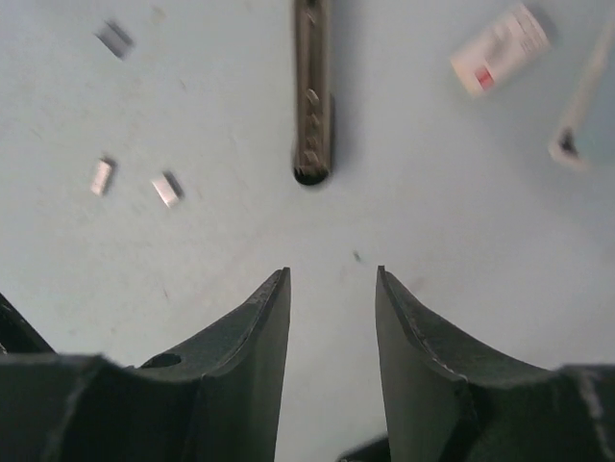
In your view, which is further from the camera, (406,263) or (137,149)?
(137,149)

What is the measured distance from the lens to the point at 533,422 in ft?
0.121

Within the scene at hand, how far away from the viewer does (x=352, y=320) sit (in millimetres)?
317

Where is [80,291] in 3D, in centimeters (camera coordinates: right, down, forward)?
(-19.0, 5.0, 36.0)

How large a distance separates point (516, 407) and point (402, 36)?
0.964ft

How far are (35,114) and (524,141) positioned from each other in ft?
1.245

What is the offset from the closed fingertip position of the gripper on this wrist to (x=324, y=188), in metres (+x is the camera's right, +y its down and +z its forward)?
(0.004, -0.049, 0.160)

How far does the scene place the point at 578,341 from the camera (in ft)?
0.935

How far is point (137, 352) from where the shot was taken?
356 mm

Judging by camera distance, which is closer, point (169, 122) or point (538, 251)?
point (538, 251)

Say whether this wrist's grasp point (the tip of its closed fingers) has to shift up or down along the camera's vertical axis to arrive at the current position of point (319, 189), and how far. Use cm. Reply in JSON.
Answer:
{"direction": "up", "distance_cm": 4.8}

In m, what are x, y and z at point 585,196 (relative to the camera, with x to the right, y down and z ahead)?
(0.193, -0.024, 0.273)

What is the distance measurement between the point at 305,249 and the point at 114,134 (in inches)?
6.95

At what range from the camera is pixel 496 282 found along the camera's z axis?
29.2 centimetres

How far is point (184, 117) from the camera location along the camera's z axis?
0.324 meters

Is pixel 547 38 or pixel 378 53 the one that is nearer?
pixel 547 38

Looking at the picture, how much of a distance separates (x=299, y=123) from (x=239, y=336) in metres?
0.214

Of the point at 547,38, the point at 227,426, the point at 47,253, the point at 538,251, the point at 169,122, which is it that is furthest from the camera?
the point at 47,253

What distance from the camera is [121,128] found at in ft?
1.102

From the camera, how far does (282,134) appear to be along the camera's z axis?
1.020 ft

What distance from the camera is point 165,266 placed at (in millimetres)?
342

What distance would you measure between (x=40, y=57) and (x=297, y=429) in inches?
14.25

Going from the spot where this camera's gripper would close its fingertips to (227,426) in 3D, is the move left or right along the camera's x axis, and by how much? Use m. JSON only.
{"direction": "left", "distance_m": 0.021}

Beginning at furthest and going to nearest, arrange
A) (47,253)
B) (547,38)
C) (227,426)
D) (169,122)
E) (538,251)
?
(47,253) > (169,122) > (538,251) > (547,38) > (227,426)

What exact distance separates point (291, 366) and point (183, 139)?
19.7 cm

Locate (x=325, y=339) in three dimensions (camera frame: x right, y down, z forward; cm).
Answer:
(1.4, 8.4, 32.3)

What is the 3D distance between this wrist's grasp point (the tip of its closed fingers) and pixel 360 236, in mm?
162
